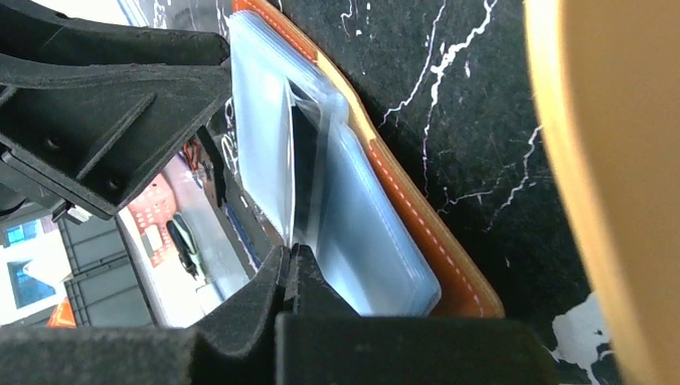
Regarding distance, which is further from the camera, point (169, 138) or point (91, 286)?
point (91, 286)

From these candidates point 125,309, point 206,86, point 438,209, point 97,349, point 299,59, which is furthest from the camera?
point 125,309

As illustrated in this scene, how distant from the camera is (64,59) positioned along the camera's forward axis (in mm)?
201

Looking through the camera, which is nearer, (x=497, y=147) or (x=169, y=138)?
(x=497, y=147)

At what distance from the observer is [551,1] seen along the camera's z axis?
3.2 cm

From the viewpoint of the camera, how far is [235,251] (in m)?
0.417

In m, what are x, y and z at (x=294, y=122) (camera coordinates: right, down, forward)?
(-0.016, -0.024, 0.149)

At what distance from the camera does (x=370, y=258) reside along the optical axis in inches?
5.32

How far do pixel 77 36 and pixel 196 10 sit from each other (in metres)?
0.076

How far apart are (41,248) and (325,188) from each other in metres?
2.920

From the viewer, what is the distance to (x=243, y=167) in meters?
0.211

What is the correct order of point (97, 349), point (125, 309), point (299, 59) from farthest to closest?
point (125, 309), point (299, 59), point (97, 349)

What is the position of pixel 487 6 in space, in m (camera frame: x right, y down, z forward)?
(0.029, -0.036, 0.088)

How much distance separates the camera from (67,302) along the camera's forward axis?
2.123m

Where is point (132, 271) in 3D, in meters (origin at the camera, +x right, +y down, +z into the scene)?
(-1.121, 0.428, 2.270)

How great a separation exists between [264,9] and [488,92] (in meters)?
0.107

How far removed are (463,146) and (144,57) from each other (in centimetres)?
17.4

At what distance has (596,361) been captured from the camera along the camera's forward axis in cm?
9.5

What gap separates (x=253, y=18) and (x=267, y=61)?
25mm

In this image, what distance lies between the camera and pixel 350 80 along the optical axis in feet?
0.457

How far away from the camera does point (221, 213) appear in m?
0.405

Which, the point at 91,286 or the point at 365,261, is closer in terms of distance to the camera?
the point at 365,261
